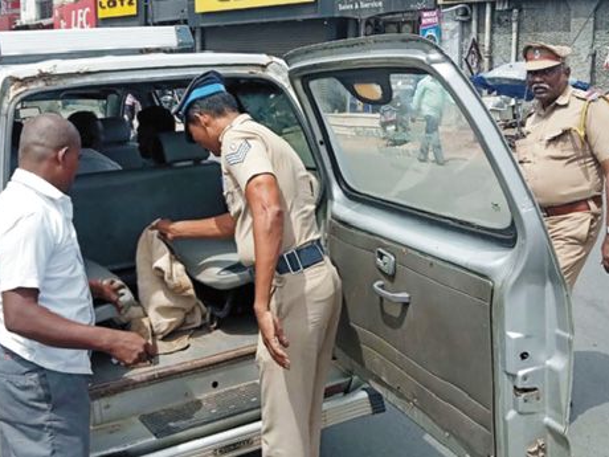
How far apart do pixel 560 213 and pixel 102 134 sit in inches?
125

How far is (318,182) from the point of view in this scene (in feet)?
11.2

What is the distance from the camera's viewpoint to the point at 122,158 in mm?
5486

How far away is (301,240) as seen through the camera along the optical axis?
2.87 m

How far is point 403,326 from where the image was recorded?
2.73 metres

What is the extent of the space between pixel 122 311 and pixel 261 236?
2.47 ft

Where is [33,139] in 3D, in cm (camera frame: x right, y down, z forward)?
(-81, -27, 227)

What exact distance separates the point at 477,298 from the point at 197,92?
1.27m

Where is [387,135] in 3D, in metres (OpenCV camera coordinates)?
(0.32, -0.36, 3.00)

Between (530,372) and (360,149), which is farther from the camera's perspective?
(360,149)

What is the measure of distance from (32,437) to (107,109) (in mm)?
4513

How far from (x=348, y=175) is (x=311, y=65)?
19.9 inches

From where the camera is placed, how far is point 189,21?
24033mm

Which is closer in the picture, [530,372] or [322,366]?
[530,372]

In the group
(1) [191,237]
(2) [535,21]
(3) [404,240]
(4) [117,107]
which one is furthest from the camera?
(2) [535,21]

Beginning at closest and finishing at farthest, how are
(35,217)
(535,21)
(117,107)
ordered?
(35,217)
(117,107)
(535,21)

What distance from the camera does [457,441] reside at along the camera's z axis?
2.56 metres

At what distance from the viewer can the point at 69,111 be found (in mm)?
5944

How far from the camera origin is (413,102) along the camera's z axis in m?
2.71

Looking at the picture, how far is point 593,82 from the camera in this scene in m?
17.0

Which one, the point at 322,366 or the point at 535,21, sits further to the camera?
the point at 535,21

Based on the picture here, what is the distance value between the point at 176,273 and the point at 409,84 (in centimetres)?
129

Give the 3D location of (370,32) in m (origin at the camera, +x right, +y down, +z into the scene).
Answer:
(1.66, -4.98, 19.69)
